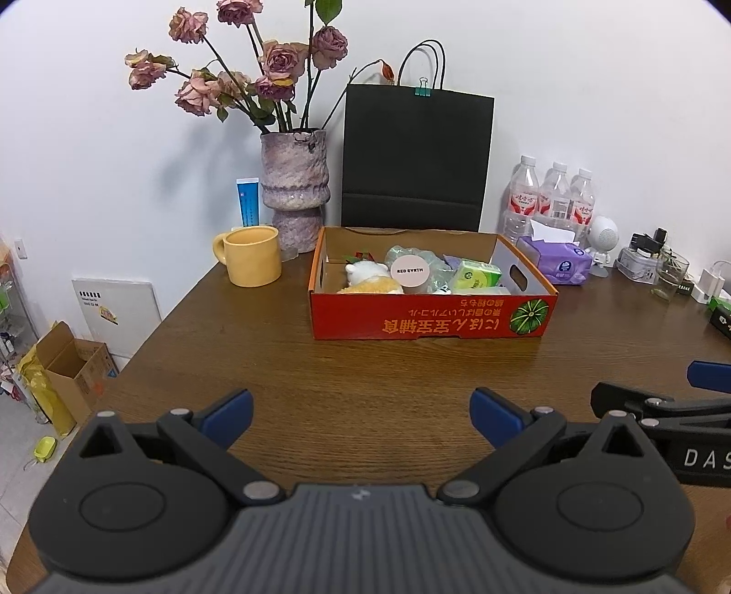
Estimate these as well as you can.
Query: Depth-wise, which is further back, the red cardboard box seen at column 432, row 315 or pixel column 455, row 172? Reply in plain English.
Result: Comparing how far the red cardboard box seen at column 432, row 315 and pixel column 455, row 172 are from the camera, the farther is pixel column 455, row 172.
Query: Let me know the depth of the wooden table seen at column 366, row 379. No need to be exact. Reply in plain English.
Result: The wooden table seen at column 366, row 379 lies at roughly 37cm from the camera.
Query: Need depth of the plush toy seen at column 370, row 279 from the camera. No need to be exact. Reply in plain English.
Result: The plush toy seen at column 370, row 279 sits 44cm from the camera.
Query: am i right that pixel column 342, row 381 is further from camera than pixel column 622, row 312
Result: no
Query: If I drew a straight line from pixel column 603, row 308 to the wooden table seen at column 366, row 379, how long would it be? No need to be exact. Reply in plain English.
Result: distance from pixel column 603, row 308 to the wooden table seen at column 366, row 379 is roughly 47cm
